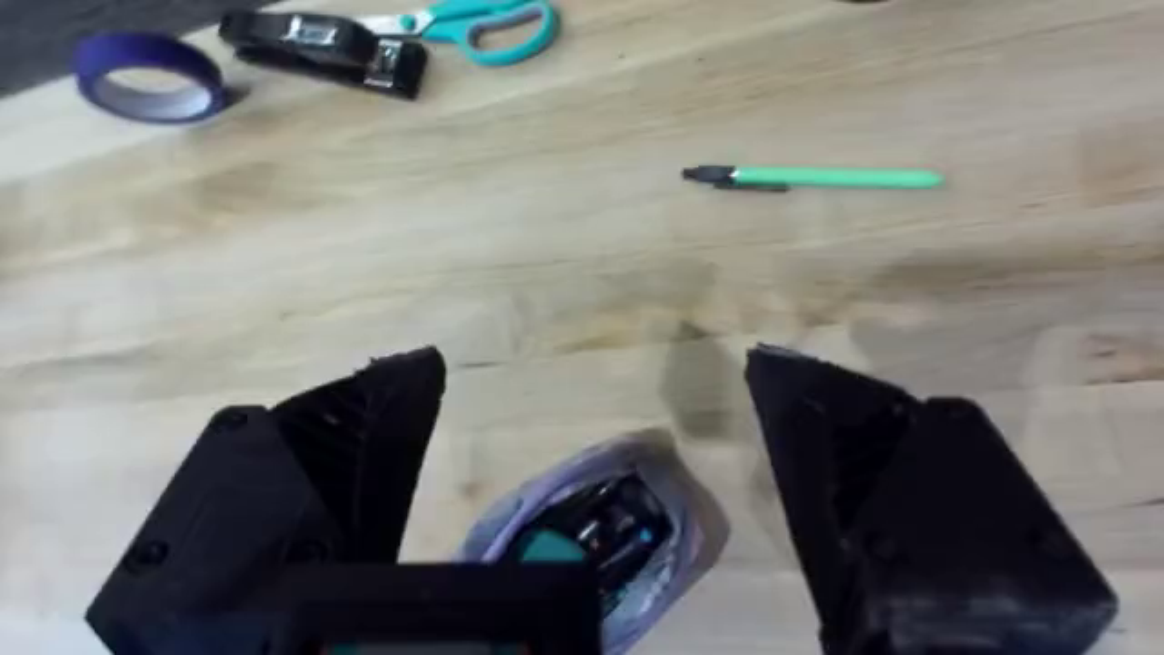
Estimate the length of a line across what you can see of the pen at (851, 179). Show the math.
Real span: about 14.5 cm
Endpoints: (684, 177), (942, 181)
Apparent span = sqrt((942 - 684)^2 + (181 - 177)^2) = 258 px
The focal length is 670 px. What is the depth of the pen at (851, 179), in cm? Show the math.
Distance from the camera = focal length * real span / apparent span = 670 * 14.5 / 258 = 37.7 cm
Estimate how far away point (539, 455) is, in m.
0.441
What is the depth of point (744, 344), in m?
0.401
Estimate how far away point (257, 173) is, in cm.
54.7
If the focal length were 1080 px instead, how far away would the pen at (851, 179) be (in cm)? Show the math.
Distance from the camera = focal length * real span / apparent span = 1080 * 14.5 / 258 = 60.7 cm
